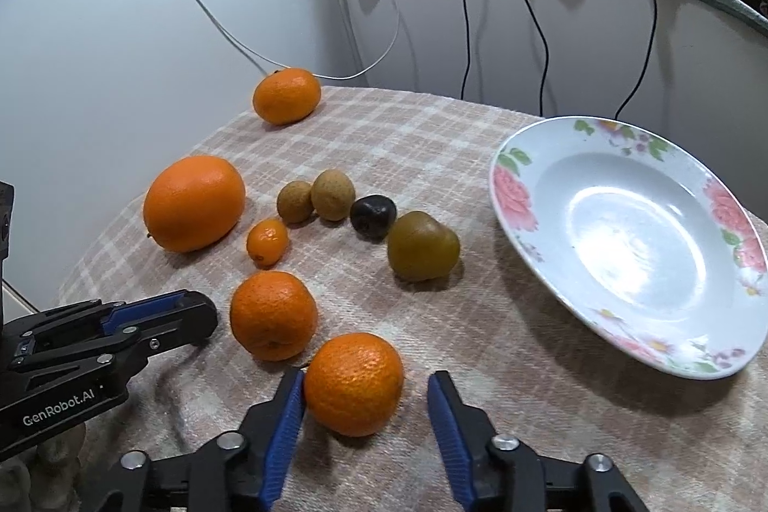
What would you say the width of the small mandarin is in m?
0.034 m
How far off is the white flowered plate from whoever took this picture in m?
0.136 m
